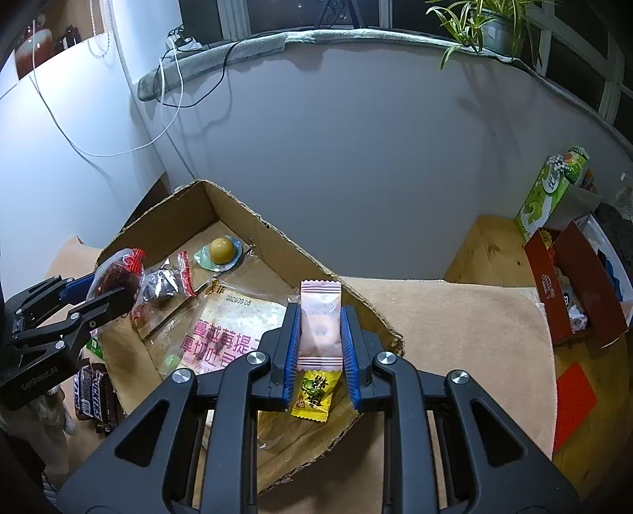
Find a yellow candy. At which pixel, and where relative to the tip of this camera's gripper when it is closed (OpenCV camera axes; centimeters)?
(314, 393), offset (-0.4, 6.3, 1.9)

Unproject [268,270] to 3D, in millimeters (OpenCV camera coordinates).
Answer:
(-48, 20, 232)

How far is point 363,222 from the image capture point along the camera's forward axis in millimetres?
700

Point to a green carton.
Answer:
(554, 189)

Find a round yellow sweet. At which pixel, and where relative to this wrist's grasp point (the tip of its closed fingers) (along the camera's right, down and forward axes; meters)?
(221, 248), offset (-0.095, -0.037, 0.096)

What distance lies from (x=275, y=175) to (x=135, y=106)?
0.48 meters

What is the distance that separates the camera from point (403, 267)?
839 millimetres

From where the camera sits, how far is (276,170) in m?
0.60

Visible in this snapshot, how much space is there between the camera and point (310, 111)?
1.527 feet

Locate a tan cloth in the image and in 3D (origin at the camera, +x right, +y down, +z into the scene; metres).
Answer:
(454, 324), at (0.121, 0.066, 0.185)

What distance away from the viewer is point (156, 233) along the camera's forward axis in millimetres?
232

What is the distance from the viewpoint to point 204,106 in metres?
0.47

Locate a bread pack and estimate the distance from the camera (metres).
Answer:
(234, 328), 0.152 metres

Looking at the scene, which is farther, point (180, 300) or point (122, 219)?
point (122, 219)

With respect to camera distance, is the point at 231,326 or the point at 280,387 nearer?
the point at 280,387

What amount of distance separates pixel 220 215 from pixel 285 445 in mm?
244

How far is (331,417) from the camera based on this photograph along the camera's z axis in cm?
13.9

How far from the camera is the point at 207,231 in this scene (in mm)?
270

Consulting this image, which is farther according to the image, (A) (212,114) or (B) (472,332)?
(A) (212,114)

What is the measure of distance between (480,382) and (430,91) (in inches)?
19.52

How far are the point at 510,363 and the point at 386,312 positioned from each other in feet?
0.44

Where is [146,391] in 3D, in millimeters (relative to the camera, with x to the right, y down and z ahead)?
(-137, 113, 134)

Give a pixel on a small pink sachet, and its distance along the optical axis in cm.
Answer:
(319, 316), 12.0 cm
